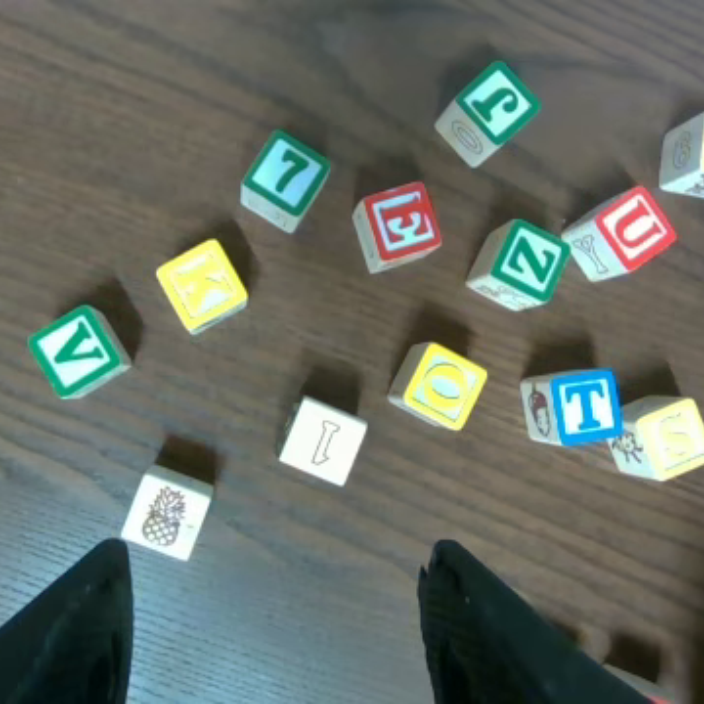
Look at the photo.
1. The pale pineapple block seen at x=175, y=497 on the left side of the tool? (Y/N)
Y.
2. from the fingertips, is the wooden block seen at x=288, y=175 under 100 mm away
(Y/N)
N.
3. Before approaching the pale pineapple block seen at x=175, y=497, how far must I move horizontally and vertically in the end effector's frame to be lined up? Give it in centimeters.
Left: 4 cm, down: 10 cm.
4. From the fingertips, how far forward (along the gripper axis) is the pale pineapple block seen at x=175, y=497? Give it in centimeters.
14 cm.
